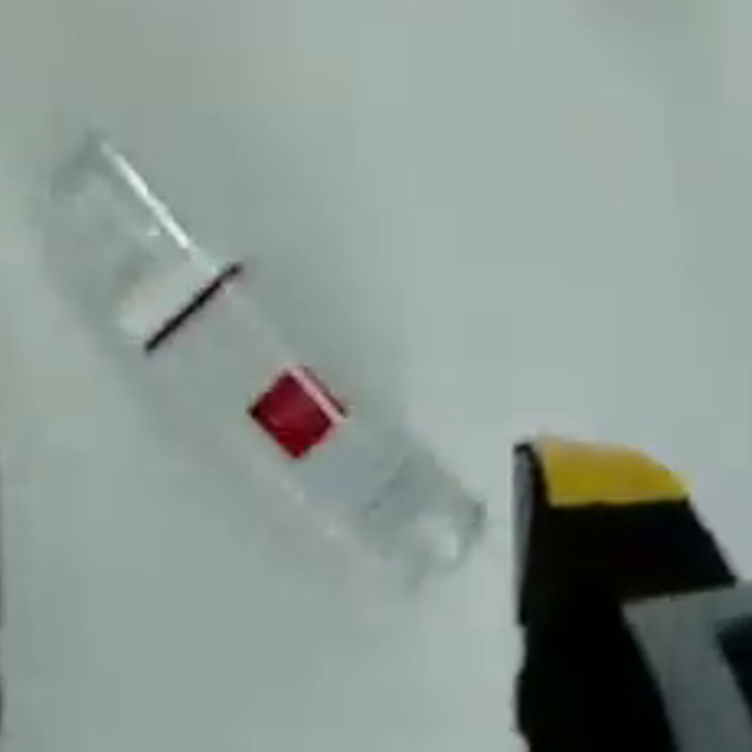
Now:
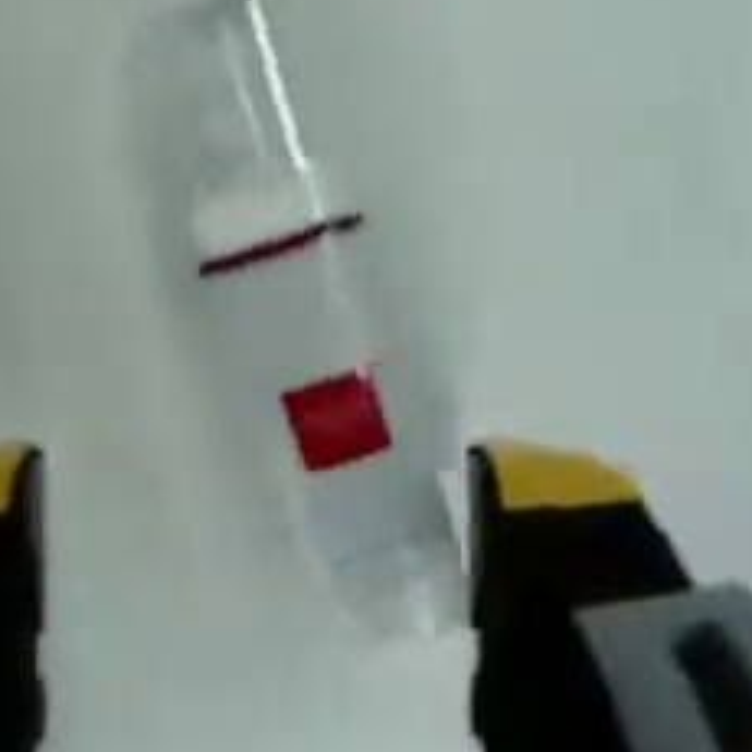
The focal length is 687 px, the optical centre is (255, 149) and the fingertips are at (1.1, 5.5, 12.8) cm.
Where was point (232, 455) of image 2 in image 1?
[206, 479]
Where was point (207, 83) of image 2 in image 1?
[92, 224]
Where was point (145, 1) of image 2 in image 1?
[35, 144]
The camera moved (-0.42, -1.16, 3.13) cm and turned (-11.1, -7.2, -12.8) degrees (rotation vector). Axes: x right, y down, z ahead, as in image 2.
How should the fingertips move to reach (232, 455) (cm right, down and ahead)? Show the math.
In image 1: (206, 479)
Lens distortion: too large to triangulate
Estimated depth ≈ 12.8 cm
Right of the camera ≈ -0.5 cm
Down from the camera ≈ 6.1 cm
Offset = (right, down, depth) - fingertips = (-0.5, 6.1, 12.8) - (1.1, 5.5, 12.8) = (-1.6, 0.6, 0.0) cm
Between the fingers? yes
